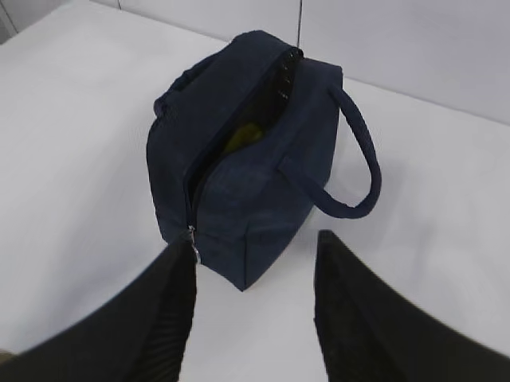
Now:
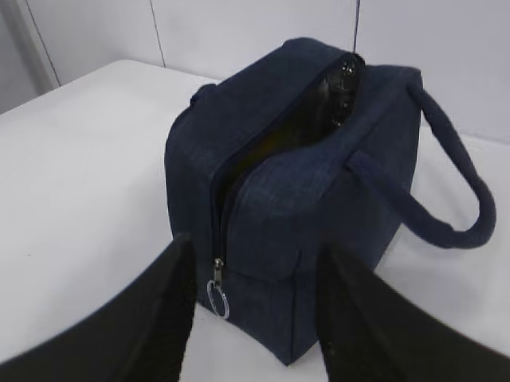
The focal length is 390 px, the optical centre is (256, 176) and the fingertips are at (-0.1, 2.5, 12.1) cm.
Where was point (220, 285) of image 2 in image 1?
[193, 243]
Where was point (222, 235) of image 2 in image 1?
[194, 212]
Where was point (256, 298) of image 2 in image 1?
[220, 250]
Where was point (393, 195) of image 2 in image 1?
[309, 189]
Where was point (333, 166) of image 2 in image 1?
[268, 169]
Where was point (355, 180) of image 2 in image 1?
[284, 178]
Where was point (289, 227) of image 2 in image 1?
[240, 210]
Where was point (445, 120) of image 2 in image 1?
[356, 114]
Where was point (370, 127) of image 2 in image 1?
[295, 134]
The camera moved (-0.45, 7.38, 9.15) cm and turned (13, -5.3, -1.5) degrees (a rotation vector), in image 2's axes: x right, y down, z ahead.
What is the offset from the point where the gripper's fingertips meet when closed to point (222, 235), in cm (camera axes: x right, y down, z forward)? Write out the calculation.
In image 1: (194, 212)
Lens distortion: small
With the camera's turn undone = (194, 212) rotated by (-13, 5.3, 1.5) degrees = (226, 303)
Parallax in y = 303 - 235 = 68 px
Pixels from centre = 303 - 176 = 127 px
Depth = (focal length · move down - pixels from centre · move ahead) / parallax = (390 · 7.38 - 127 · 9.15) / 68 = (2878.2 - 1162.05) / 68 = 1716.15 / 68 = 25.2 cm
Right of the camera = (x - centre x) · depth / focal length = (222 - 256) · 25.2 / 390 = -2.2 cm
Down from the camera = (y - centre y) · depth / focal length = (235 - 176) · 25.2 / 390 = 3.8 cm
Offset = (right, down, depth) - fingertips = (-2.2, 3.8, 25.2) - (-0.1, 2.5, 12.1) = (-2.1, 1.3, 13.1) cm
Between the fingers? no
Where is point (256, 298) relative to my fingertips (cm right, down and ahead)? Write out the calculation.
In image 1: (220, 250)
Lens distortion: small
With the camera's turn undone = (220, 250) rotated by (-13, 5.3, 1.5) degrees = (252, 346)
Parallax in y = 346 - 298 = 48 px
Pixels from centre = 346 - 176 = 170 px
Depth = (focal length · move down - pixels from centre · move ahead) / parallax = (390 · 7.38 - 170 · 9.15) / 48 = (2878.2 - 1555.5) / 48 = 1322.7 / 48 = 27.6 cm
Right of the camera = (x - centre x) · depth / focal length = (256 - 256) · 27.6 / 390 = 0.0 cm
Down from the camera = (y - centre y) · depth / focal length = (298 - 176) · 27.6 / 390 = 8.6 cm
Offset = (right, down, depth) - fingertips = (0.0, 8.6, 27.6) - (-0.1, 2.5, 12.1) = (0.1, 6.1, 15.5) cm
Between the fingers? no
